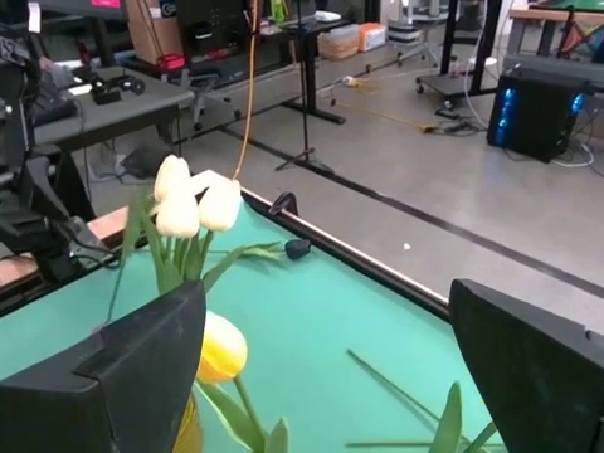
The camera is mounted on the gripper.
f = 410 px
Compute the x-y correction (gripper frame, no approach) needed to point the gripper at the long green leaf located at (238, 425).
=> To line the gripper up with the long green leaf located at (238, 425) in its own frame, it should move 4.6 centimetres left and 14.1 centimetres down.
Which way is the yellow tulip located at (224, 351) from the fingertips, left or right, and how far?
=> I need to move sideways to line up with the yellow tulip located at (224, 351), and the move is 4.8 centimetres left.
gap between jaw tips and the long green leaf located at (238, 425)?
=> The long green leaf located at (238, 425) lies roughly 17.3 centimetres from the fingertips.
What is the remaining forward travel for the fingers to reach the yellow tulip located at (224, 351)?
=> Looking down the gripper's axis, the fingertips are behind the yellow tulip located at (224, 351) by 7.7 centimetres.
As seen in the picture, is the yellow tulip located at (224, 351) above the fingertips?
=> No.
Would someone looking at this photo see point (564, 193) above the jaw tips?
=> Yes.
